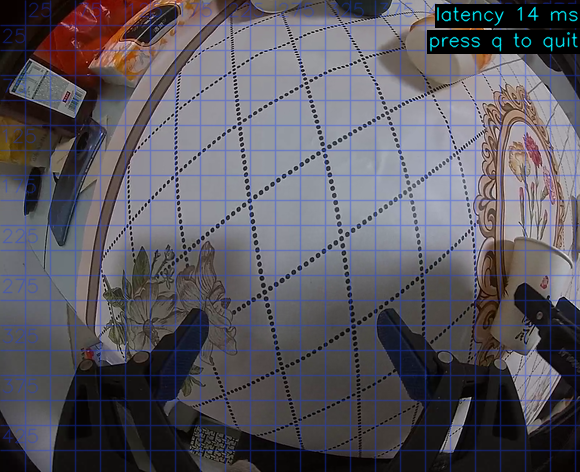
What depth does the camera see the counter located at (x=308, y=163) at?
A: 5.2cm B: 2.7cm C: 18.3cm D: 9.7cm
C: 18.3cm
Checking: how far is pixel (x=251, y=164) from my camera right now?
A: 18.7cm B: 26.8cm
A: 18.7cm
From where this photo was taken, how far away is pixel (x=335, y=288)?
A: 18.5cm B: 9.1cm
A: 18.5cm
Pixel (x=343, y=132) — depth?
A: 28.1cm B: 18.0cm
B: 18.0cm
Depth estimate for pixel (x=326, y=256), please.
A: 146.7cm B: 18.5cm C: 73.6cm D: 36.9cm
B: 18.5cm
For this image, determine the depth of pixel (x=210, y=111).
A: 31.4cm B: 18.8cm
B: 18.8cm
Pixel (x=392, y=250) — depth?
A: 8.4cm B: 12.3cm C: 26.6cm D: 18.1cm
D: 18.1cm
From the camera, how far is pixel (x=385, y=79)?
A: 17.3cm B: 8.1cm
A: 17.3cm
